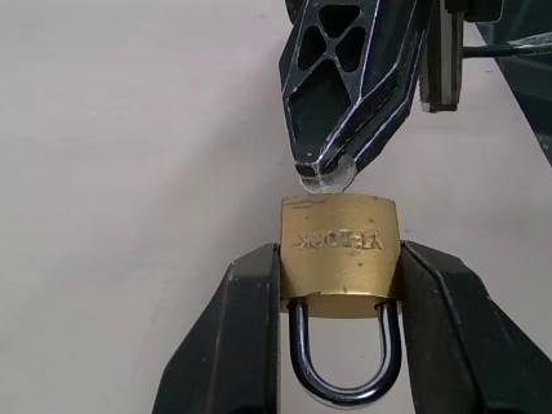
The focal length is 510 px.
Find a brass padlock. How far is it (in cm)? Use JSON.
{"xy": [339, 239], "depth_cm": 9.7}
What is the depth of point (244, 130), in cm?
27.3
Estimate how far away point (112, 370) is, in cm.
18.7
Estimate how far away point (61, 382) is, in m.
0.181
